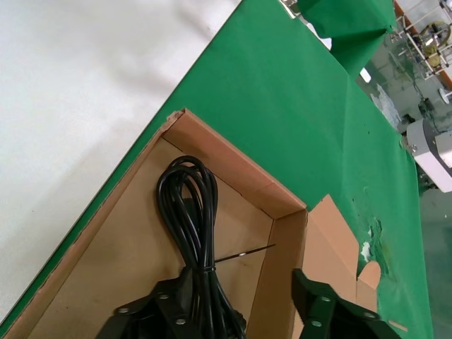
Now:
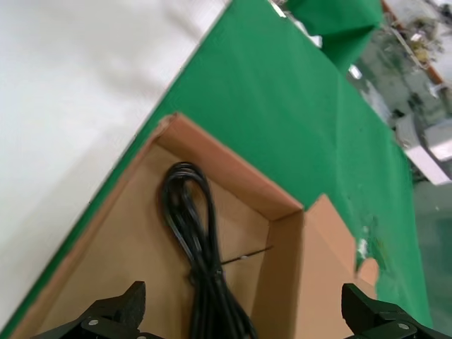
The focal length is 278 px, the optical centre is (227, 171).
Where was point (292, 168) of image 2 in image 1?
[297, 168]
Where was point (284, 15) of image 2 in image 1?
[294, 16]
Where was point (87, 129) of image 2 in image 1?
[96, 122]
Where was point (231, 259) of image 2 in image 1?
[229, 256]
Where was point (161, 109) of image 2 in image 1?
[170, 105]
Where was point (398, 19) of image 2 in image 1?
[412, 23]
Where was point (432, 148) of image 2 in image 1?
[442, 155]
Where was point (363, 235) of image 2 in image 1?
[366, 238]
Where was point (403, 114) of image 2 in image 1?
[414, 120]
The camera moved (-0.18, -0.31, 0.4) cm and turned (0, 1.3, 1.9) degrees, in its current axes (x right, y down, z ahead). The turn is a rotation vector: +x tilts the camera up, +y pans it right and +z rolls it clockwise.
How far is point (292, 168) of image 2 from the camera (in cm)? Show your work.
In image 1: (297, 168)
Lens distortion: small
With the camera's turn undone = (297, 168) rotated by (0, -1.3, -1.9) degrees = (290, 166)
Disparity in x = 290 - 292 = -2 px, too small to triangulate
Depth: about 41.5 cm
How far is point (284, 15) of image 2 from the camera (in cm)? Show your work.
In image 1: (294, 16)
Lens distortion: small
With the camera's turn undone = (294, 16) rotated by (0, -1.3, -1.9) degrees = (282, 15)
Disparity in x = 282 - 284 = -2 px, too small to triangulate
Depth: about 59.9 cm
